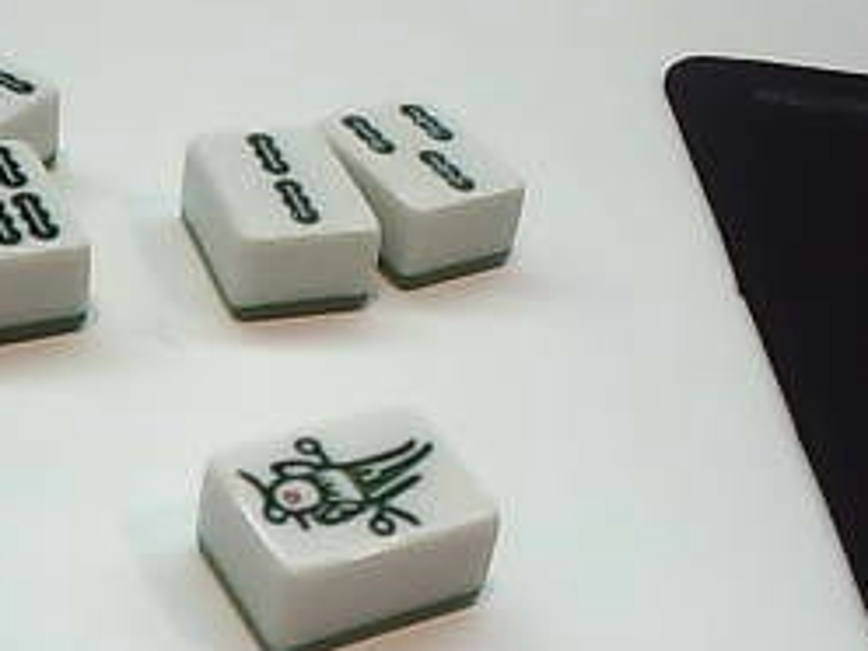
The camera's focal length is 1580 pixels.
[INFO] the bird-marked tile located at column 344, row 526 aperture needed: 48 mm
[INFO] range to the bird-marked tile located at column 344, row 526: 264 mm
